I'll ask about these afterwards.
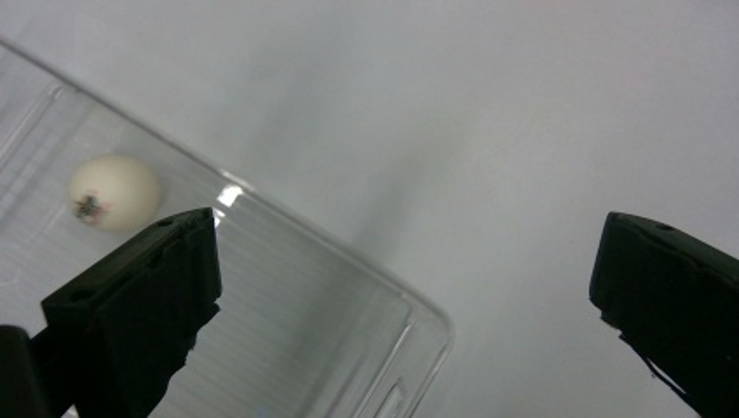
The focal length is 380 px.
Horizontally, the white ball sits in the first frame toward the left.
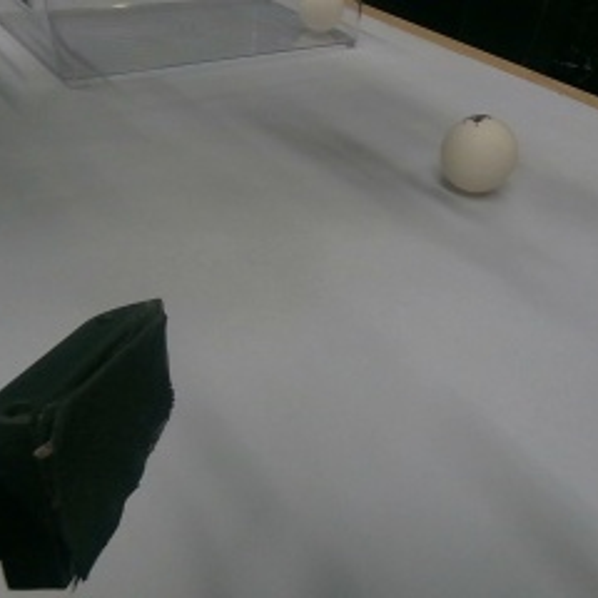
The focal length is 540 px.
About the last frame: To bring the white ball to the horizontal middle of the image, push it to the left.
